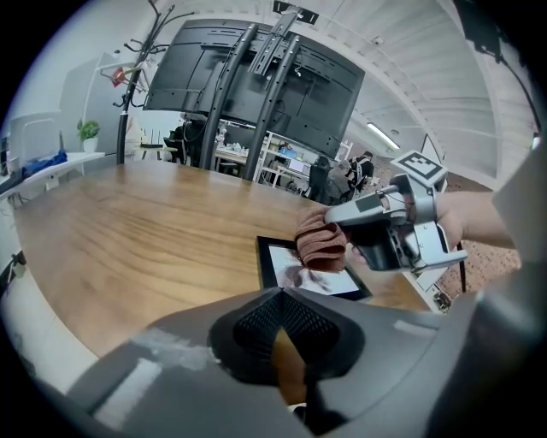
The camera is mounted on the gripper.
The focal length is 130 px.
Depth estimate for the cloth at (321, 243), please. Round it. 15 cm
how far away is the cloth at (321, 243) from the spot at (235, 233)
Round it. 13 cm
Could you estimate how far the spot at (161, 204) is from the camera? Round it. 19 cm
